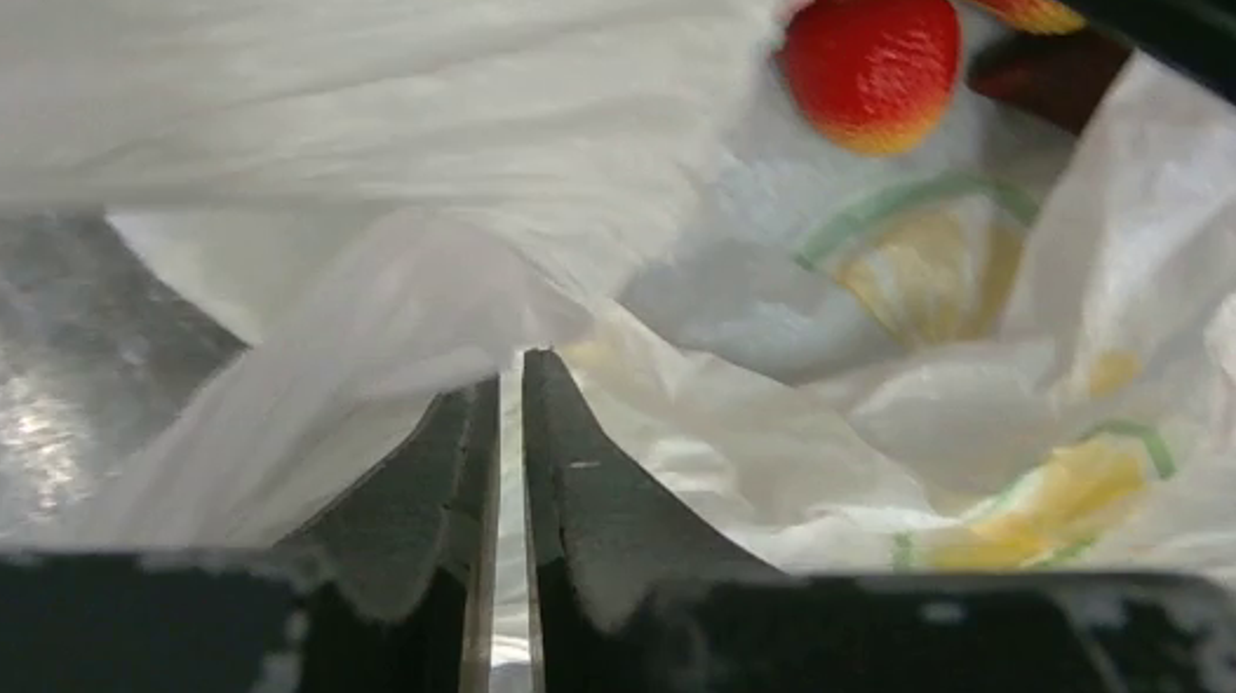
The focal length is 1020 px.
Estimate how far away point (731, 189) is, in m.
0.234
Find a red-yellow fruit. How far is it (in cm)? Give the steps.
Location: (870, 45)
Edges: (783, 71), (957, 71)
Size in pixels = 957 - 783 = 174 px
True size ≈ 3.6 cm
Distance from the camera = focal length × true size / size in pixels = 1020 × 3.6 / 174 = 21.1 cm
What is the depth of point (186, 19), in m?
0.186
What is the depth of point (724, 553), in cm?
8.0
